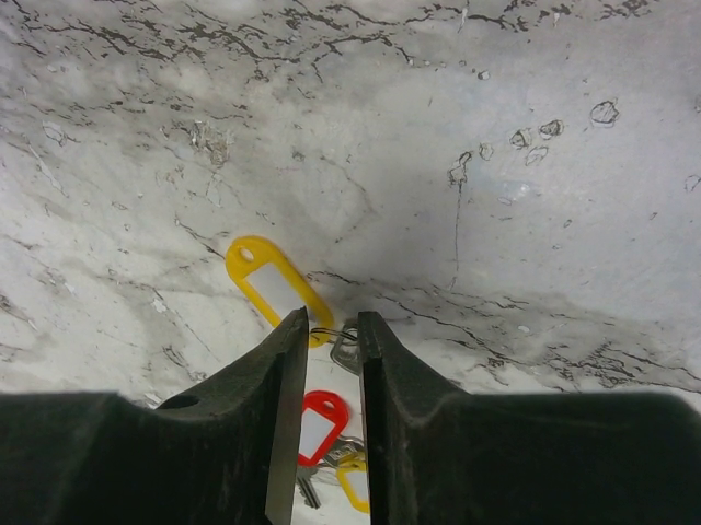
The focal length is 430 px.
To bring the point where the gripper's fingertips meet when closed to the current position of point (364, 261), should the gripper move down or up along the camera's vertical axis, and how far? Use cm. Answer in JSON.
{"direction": "up", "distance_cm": 1.9}

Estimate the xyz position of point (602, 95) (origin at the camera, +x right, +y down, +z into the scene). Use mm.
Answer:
(58, -39, 99)

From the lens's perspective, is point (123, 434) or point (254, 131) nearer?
point (123, 434)

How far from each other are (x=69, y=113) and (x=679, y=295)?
19.2 centimetres

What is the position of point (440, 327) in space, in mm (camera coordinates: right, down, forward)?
(30, 22, 147)

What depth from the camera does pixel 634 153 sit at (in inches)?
4.08

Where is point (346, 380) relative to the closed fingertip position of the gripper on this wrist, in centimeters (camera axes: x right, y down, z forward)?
(0.4, 2.8, 2.4)

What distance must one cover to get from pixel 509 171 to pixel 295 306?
87mm

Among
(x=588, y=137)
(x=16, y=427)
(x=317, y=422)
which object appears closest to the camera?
(x=16, y=427)

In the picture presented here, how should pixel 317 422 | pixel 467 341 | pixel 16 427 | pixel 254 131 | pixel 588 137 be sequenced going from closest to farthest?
pixel 16 427 < pixel 588 137 < pixel 254 131 < pixel 467 341 < pixel 317 422

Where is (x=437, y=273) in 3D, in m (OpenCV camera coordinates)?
(0.027, 0.003, 0.136)

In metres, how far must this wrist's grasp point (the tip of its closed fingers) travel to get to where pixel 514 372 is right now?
0.066

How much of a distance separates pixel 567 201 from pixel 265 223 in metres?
0.090

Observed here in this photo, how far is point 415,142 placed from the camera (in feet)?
0.378

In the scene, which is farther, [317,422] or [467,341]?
[317,422]

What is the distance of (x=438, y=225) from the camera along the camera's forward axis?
0.127 metres

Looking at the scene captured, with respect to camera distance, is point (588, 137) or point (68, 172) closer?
point (588, 137)

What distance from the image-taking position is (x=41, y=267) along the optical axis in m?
0.182

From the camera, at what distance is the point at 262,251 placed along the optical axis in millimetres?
148

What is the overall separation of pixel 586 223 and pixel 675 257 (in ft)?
0.084

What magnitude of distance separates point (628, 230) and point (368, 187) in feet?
0.233

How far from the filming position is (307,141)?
0.122 m

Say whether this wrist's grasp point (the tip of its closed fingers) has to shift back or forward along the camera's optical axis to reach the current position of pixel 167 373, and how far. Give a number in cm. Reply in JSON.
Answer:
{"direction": "forward", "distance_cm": 5.3}

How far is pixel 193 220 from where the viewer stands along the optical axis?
0.148 meters

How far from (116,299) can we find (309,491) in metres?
0.140

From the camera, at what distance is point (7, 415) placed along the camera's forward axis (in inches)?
1.29

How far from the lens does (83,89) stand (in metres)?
0.130
